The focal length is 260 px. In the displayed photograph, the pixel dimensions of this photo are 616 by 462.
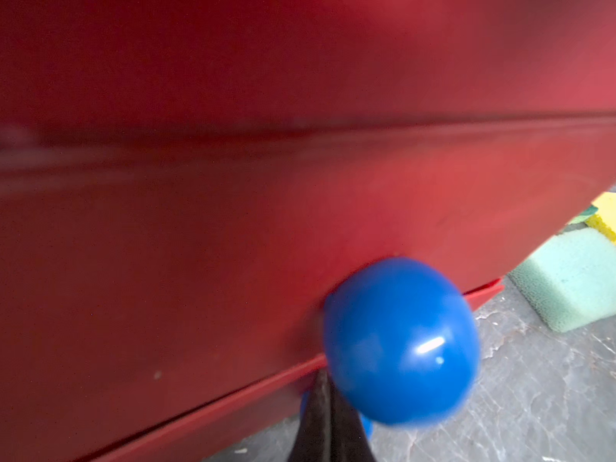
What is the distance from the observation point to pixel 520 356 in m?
0.173

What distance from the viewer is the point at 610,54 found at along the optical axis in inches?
1.54

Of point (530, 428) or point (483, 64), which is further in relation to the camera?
point (530, 428)

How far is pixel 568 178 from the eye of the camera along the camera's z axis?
60mm

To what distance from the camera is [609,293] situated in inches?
7.24

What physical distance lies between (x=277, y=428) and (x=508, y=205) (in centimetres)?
14.2

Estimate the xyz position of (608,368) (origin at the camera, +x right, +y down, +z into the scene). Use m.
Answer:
(0.225, 0.096, 0.174)

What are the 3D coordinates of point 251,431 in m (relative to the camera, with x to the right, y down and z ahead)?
(-0.025, 0.087, 0.121)

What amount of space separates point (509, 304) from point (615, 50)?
21.6cm

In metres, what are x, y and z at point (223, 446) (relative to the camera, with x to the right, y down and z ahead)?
(-0.038, 0.092, 0.121)

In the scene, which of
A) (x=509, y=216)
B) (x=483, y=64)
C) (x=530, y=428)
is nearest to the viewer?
(x=483, y=64)

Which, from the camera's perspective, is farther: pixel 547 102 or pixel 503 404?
pixel 503 404

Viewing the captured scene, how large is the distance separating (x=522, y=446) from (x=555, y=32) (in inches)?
7.85

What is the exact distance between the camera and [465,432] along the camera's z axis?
0.141 m

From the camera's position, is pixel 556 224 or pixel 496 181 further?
pixel 556 224

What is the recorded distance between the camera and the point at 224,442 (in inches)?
4.48

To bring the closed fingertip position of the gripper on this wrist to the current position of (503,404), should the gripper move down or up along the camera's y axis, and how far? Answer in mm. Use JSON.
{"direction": "down", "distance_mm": 51}

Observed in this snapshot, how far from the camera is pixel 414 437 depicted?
0.450 feet

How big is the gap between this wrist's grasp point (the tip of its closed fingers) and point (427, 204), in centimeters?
7.4

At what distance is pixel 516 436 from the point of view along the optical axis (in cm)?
14.2

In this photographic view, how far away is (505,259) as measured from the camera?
0.088m

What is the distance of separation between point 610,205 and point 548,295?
226 mm

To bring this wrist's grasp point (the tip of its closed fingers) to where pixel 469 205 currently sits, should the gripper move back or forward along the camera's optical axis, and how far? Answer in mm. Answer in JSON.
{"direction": "back", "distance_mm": 42}

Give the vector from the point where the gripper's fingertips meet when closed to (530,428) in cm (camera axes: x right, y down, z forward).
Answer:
(12.8, 6.2, 5.1)

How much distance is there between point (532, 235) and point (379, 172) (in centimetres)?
7.6

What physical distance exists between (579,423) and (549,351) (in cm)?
4.2

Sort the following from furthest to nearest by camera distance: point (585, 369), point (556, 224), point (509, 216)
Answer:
point (585, 369) → point (556, 224) → point (509, 216)
